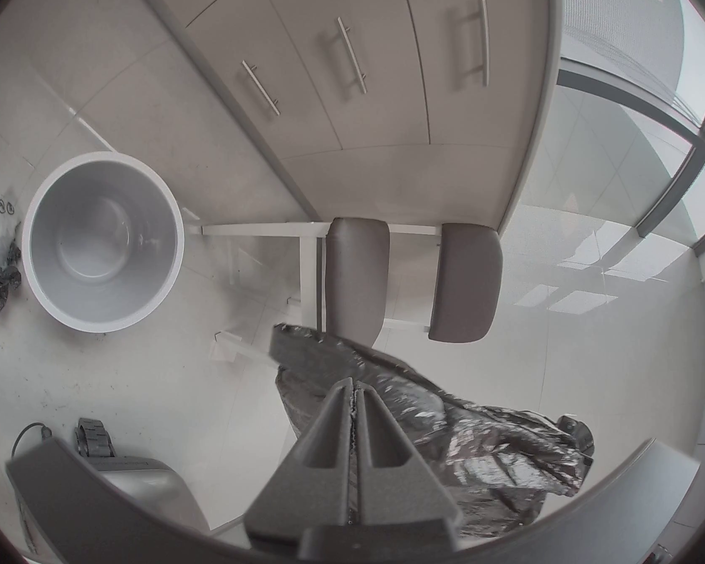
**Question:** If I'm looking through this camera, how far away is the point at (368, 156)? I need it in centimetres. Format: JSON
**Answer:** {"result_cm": 51}

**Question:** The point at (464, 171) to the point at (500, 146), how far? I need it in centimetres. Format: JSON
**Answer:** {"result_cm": 11}

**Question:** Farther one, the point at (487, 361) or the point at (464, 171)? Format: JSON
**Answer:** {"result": "point at (487, 361)"}

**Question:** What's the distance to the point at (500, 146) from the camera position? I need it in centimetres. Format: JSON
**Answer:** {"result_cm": 36}

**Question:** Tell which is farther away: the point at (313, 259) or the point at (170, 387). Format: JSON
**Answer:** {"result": "point at (170, 387)"}

